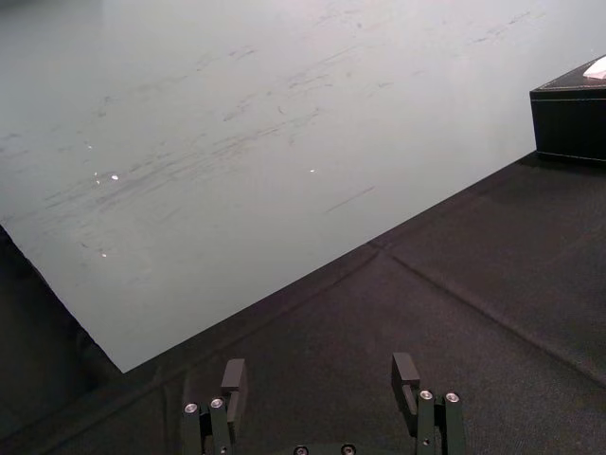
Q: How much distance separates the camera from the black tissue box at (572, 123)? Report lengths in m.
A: 0.466 m.
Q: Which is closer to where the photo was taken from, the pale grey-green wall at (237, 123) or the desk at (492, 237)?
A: The desk.
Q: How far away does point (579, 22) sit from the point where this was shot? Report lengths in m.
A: 0.790 m.
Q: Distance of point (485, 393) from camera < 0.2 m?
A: No.
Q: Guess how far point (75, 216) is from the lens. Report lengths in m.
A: 0.609 m.
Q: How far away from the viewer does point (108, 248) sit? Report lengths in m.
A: 0.637 m.
